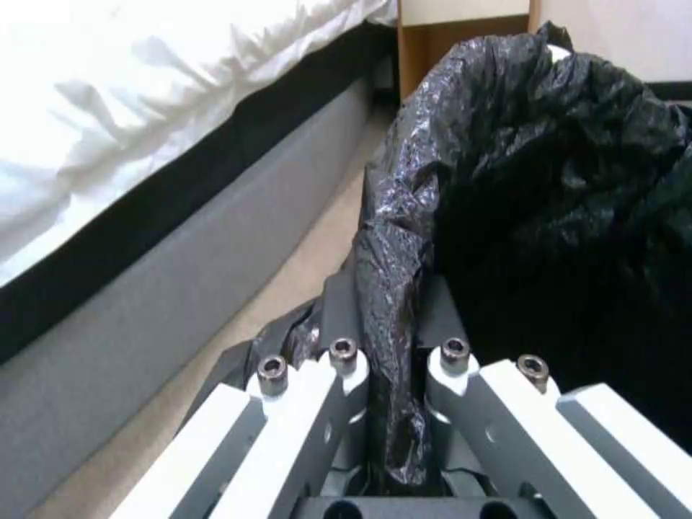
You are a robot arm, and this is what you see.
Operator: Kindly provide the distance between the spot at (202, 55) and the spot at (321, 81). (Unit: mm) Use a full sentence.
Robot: The vector from the spot at (202, 55) to the spot at (321, 81) has a length of 428 mm.
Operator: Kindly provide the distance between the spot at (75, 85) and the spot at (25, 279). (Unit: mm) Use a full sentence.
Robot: The vector from the spot at (75, 85) to the spot at (25, 279) has a length of 178 mm.
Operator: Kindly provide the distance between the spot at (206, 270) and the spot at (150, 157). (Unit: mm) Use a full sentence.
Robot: The vector from the spot at (206, 270) to the spot at (150, 157) has a length of 193 mm.
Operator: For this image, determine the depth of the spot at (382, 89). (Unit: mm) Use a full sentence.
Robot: The camera sees the spot at (382, 89) at a depth of 1529 mm.
